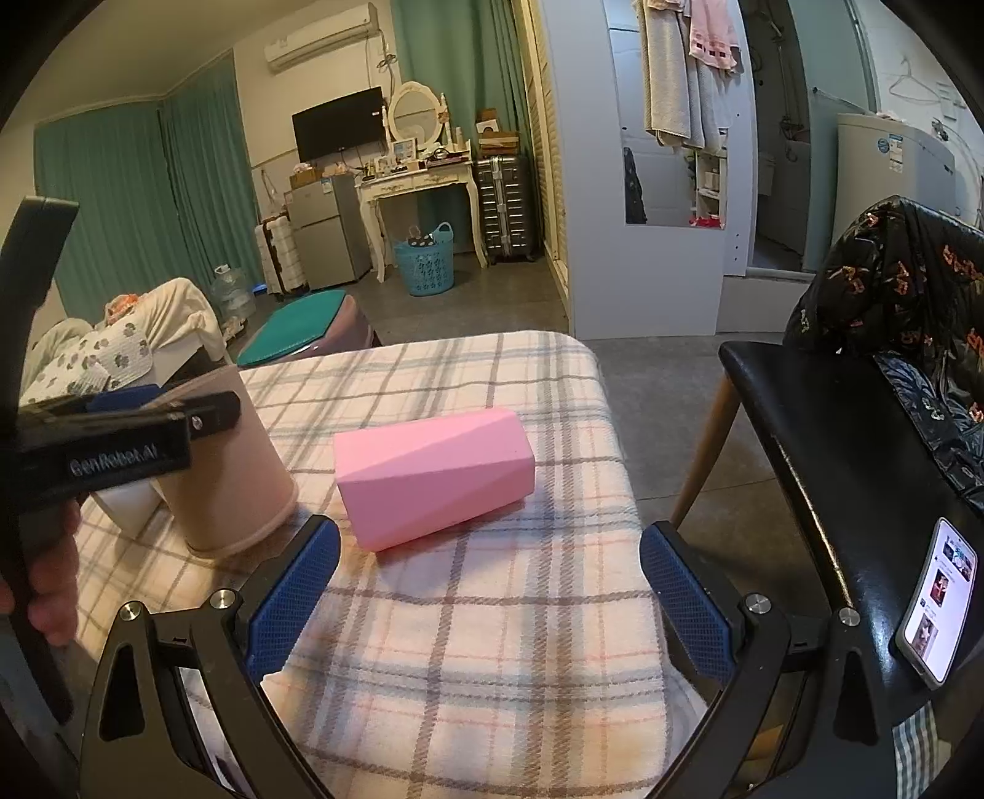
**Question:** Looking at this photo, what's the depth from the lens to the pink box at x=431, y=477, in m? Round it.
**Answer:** 0.17 m.

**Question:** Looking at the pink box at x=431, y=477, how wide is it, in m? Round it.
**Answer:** 0.06 m.

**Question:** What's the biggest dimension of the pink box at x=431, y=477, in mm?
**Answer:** 95 mm.

